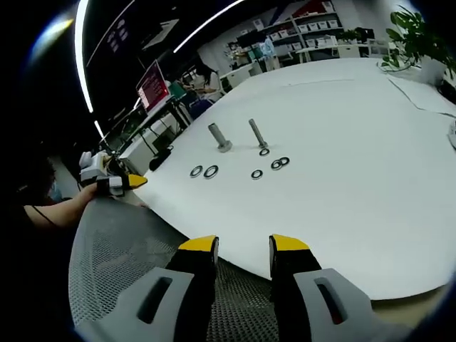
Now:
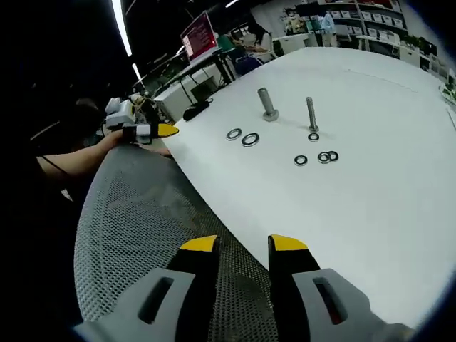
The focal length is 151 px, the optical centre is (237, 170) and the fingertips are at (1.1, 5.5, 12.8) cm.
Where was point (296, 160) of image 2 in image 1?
[253, 176]
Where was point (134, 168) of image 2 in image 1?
[113, 221]
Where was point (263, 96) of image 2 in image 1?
[214, 130]
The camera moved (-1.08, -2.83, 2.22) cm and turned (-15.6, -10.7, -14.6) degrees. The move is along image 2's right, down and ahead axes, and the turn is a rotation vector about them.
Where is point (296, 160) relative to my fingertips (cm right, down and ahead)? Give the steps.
Same point in image 1: (253, 176)
Lens distortion: small
Without the rotation = (253, 176) rotated by (15.6, 10.7, 14.6) degrees = (286, 142)
Parallax in y = 142 - 160 = -18 px
Pixels from centre = 142 - 170 = -28 px
Depth = (focal length · move down - pixels from centre · move ahead) / parallax = (151 · (-2.83) - (-28) · 2.22) / (-18) = (-427.33 - (-62.16)) / (-18) = -365.17 / (-18) = 20.3 cm
Right of the camera ≈ 8.4 cm
Down from the camera ≈ -1.4 cm
From the fingertips = (right, down, depth) - fingertips = (8.4, -1.4, 20.3) - (1.1, 5.5, 12.8) = (7.3, -6.9, 7.5) cm
If I closed now, would that point be between the fingertips? no
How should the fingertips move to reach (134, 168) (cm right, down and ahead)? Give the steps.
Same point in image 1: (113, 221)
Lens distortion: too large to triangulate
Depth by eye ≈ 24.0 cm
Right of the camera ≈ -19.6 cm
Down from the camera ≈ -0.4 cm
From the fingertips = (right, down, depth) - fingertips = (-19.6, -0.4, 24.0) - (1.1, 5.5, 12.8) = (-20.7, -5.9, 11.2) cm
If I closed now, would that point be between the fingertips? no
